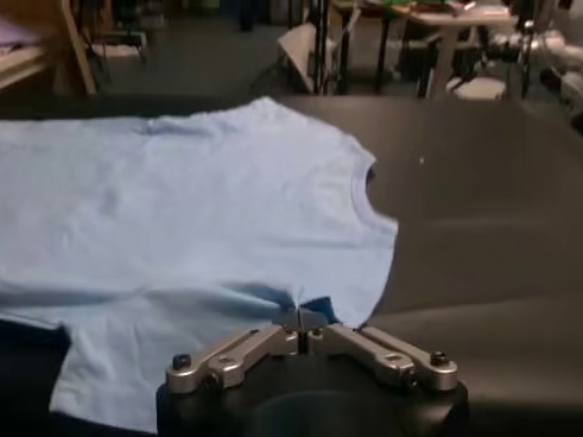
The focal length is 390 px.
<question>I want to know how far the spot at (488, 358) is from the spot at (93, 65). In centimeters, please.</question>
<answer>435.4</answer>
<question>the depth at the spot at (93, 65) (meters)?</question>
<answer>3.764</answer>
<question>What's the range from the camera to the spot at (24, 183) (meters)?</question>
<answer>0.439</answer>
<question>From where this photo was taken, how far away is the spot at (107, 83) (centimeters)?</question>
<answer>336.0</answer>
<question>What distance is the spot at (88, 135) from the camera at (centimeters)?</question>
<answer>56.0</answer>
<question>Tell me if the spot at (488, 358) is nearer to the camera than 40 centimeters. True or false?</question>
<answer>True</answer>
